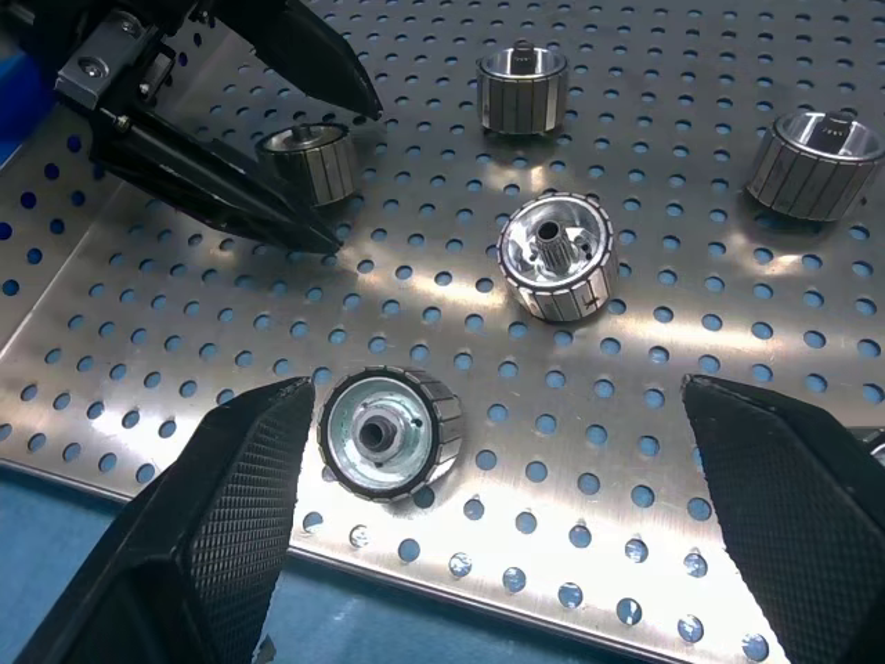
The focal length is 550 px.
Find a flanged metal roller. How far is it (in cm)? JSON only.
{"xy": [523, 79], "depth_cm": 21.5}
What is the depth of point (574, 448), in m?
0.171
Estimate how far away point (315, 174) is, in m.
0.212
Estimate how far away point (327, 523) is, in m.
0.169
